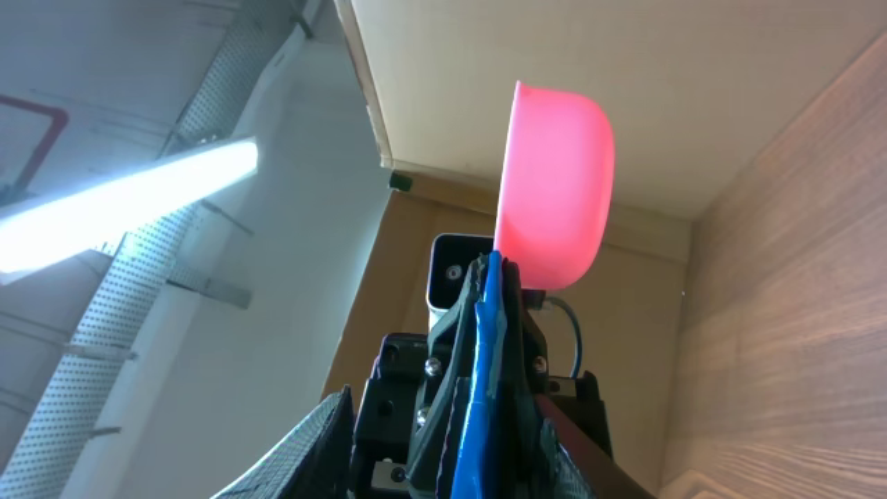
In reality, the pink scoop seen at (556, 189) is 3.7 cm wide.
